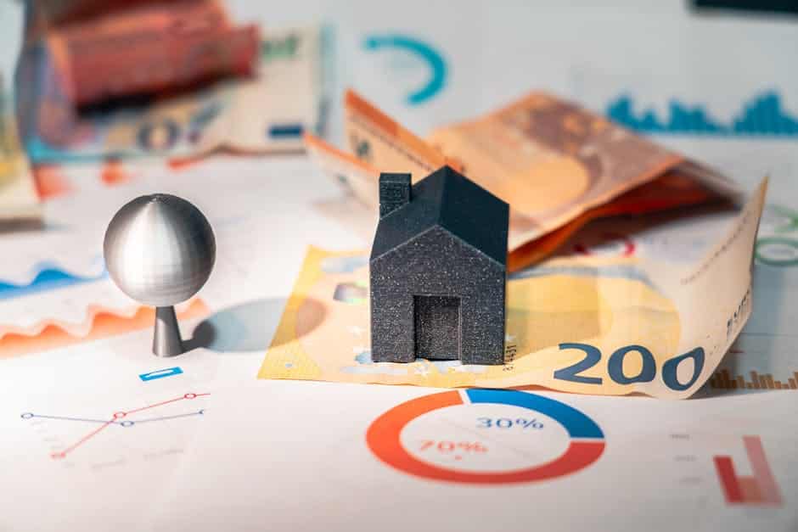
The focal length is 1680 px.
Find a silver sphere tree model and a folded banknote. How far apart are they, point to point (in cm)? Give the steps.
Silver sphere tree model: pixel (160, 259), depth ≈ 44.8 cm
Folded banknote: pixel (551, 320), depth ≈ 48.3 cm
Difference across the image ≈ 10.9 cm
Depth difference = 48.3 - 44.8 = 3.5 cm
Distance = sqrt(difference across the image^2 + depth difference^2) = sqrt(10.9^2 + 3.5^2) = 11.4 cm
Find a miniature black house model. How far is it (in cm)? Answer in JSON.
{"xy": [438, 271], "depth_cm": 44.9}
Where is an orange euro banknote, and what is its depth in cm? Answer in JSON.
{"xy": [523, 165], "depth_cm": 56.6}
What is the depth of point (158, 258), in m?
0.447
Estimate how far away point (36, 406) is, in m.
0.446
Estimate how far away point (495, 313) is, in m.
0.452
